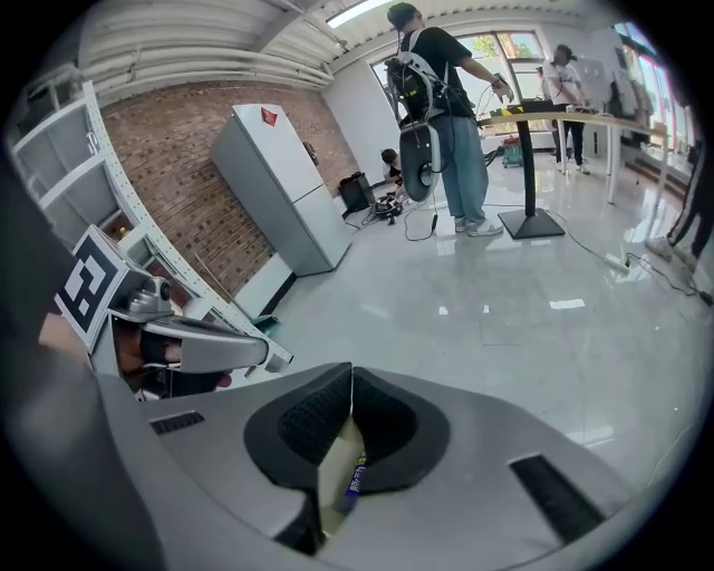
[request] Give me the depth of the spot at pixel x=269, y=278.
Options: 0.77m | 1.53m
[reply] 1.53m
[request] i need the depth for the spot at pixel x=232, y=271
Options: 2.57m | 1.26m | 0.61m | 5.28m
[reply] 1.26m
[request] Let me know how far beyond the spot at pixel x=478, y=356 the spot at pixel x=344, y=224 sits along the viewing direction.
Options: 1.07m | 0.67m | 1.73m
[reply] 1.07m
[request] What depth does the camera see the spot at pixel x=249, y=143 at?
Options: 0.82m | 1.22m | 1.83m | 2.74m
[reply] 0.82m
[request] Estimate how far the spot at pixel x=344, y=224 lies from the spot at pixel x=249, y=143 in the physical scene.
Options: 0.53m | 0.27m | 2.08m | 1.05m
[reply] 1.05m
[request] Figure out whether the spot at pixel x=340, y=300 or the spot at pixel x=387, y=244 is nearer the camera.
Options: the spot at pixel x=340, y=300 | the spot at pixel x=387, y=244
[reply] the spot at pixel x=340, y=300
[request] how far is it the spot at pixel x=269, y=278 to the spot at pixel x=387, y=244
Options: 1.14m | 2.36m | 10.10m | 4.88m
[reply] 1.14m
